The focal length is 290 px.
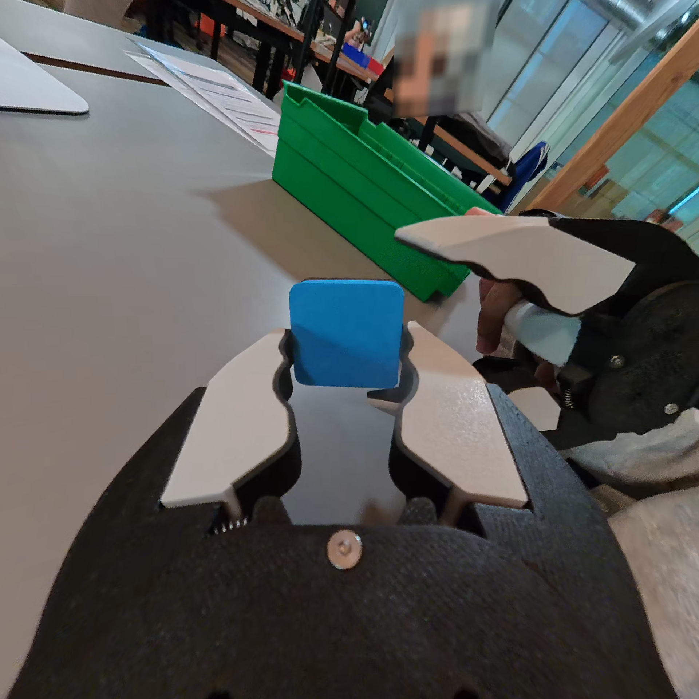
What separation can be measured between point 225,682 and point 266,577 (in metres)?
0.011

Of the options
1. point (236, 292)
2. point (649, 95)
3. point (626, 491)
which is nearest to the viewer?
point (236, 292)

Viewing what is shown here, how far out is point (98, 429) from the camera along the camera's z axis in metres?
0.137

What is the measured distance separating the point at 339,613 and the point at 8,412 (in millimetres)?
167

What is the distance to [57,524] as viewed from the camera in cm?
11.2

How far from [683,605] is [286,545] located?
0.930 ft

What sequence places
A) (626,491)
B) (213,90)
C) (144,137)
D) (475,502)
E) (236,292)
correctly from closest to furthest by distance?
(475,502) → (236,292) → (626,491) → (144,137) → (213,90)

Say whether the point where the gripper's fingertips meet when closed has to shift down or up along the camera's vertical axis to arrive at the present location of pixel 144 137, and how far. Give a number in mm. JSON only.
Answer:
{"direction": "up", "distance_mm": 217}

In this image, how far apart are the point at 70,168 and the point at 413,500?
0.342 metres

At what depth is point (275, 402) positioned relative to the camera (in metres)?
0.085

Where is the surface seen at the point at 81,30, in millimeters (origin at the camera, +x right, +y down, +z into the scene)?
(-378, -450, 413)

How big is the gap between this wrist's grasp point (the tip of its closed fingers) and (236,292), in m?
0.131

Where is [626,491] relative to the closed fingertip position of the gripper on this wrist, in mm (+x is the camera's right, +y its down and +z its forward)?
(253, 138, 122)

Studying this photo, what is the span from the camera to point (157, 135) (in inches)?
12.92

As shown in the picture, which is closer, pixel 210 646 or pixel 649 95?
pixel 210 646

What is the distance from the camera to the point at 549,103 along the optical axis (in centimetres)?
484.1

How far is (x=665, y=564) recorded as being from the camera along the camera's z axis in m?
0.196

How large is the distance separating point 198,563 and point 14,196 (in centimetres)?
28.1

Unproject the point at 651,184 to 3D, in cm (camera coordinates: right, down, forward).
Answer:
(422.5, -231.3, 410.8)

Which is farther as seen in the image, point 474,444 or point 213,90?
point 213,90

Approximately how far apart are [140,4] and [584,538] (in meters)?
3.481

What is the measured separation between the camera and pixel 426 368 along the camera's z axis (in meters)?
0.098

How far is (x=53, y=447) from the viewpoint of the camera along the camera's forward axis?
4.95 inches

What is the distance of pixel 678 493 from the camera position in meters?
0.220

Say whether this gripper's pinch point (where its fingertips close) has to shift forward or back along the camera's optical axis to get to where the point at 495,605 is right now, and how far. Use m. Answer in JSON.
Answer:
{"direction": "back", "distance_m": 0.101}

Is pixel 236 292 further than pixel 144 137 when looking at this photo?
No

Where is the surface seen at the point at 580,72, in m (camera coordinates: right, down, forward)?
(3.542, -4.245, 4.497)
